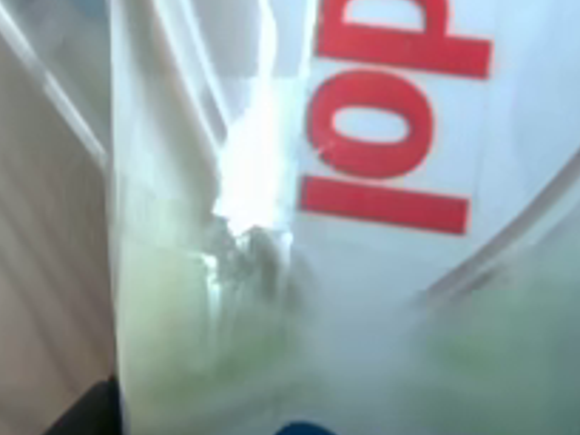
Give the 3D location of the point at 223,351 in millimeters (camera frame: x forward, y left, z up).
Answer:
(72, 5, -10)

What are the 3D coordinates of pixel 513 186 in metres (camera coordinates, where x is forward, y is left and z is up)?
(0.065, -0.016, 0.002)

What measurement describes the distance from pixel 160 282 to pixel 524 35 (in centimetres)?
3.3

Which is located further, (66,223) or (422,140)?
(66,223)

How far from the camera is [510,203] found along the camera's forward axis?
6.5cm

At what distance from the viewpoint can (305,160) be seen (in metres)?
0.07

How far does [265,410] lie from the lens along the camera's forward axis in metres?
0.07

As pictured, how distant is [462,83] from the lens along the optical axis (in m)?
0.06

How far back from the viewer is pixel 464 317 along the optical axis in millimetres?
67

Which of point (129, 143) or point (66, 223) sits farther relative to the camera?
point (66, 223)

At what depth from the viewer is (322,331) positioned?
69 millimetres

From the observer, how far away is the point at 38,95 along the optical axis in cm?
29.2

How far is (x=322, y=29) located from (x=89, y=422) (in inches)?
1.62

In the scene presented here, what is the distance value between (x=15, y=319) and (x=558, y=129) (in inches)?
10.76

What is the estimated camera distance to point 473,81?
64mm

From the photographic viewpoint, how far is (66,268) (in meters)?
0.31

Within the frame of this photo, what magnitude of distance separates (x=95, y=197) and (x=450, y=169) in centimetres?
24.5

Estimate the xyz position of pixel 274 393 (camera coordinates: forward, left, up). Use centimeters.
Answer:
(7.1, 0.1, -1.3)
